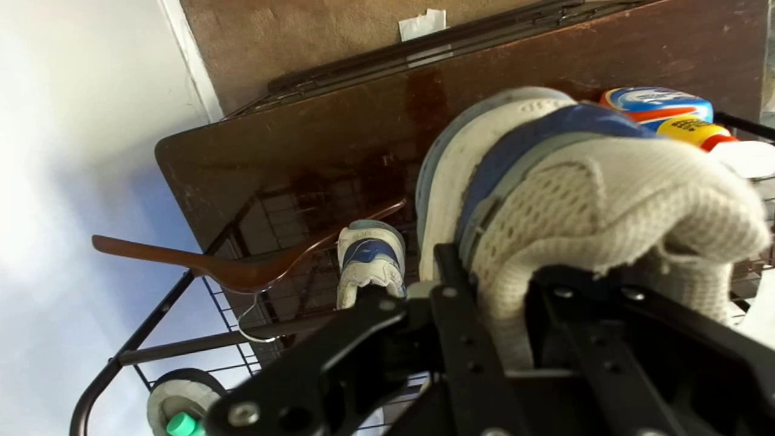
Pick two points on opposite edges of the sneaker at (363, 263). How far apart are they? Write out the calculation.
Real size ≈ 7.7 cm
Endpoints: (339, 264), (404, 263)
Size in pixels = √((404 - 339)² + (264 - 263)²) = 65 px
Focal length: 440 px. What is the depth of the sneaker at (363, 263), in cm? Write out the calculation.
Distance = focal length · real size / size in pixels = 440 · 7.7 / 65 = 52.1 cm
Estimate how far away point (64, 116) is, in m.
0.838
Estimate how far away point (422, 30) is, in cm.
129.8
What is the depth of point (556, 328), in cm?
10.5
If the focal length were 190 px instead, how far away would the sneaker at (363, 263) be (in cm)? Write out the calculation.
Distance = focal length · real size / size in pixels = 190 · 7.7 / 65 = 22.5 cm
